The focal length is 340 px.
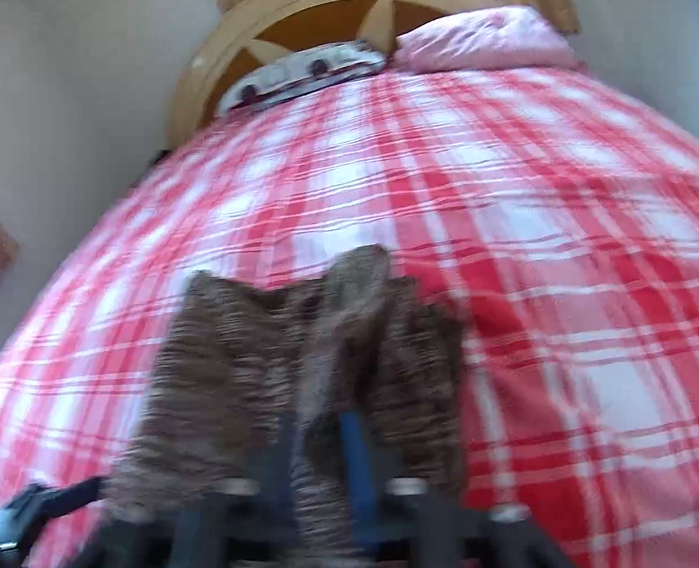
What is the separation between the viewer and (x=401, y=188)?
0.338 metres

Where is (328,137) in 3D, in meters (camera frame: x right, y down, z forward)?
(-0.031, -0.258, 0.560)

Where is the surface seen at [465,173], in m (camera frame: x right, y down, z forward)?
(0.122, -0.118, 0.332)

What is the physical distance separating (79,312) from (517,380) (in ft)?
1.839

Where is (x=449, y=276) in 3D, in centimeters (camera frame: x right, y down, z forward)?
(6.8, -0.6, 22.6)

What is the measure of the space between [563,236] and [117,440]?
386 millimetres

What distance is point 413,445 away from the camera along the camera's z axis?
14.1cm

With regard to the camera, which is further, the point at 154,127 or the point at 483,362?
the point at 154,127

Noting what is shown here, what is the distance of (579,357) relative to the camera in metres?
0.154

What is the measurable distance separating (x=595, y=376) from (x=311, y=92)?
1177 mm

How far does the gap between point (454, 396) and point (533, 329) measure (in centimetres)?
6.7

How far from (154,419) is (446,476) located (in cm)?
15.0

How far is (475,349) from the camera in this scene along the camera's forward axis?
17.9 centimetres

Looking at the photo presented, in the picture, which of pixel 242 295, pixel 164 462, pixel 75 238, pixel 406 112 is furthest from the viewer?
pixel 75 238

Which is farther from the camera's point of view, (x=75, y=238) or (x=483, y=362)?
(x=75, y=238)

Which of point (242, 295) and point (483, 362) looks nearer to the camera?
point (483, 362)

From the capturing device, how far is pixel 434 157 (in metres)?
0.378

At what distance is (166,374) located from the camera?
17.4cm

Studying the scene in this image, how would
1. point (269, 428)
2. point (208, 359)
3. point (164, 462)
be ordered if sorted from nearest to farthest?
point (164, 462) → point (269, 428) → point (208, 359)

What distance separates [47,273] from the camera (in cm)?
113.5

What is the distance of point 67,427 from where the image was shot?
0.230 m

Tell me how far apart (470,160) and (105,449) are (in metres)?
0.456

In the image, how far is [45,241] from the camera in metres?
1.144
